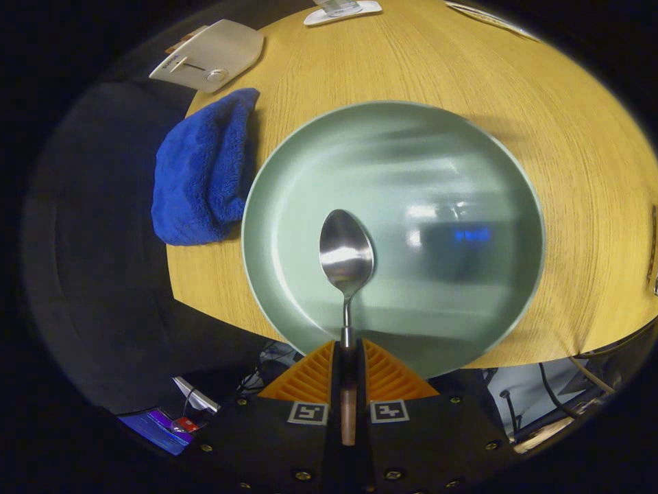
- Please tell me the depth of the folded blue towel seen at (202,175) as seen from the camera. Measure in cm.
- 16.4cm from the camera.
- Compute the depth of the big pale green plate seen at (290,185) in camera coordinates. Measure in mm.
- It's roughly 168mm from the lens.
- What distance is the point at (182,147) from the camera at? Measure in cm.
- The camera is 17.0cm from the point at (182,147).
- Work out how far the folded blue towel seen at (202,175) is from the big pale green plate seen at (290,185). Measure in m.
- Just about 0.082m.
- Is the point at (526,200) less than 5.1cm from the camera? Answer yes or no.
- No
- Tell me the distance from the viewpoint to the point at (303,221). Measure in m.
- It's 0.168m away.
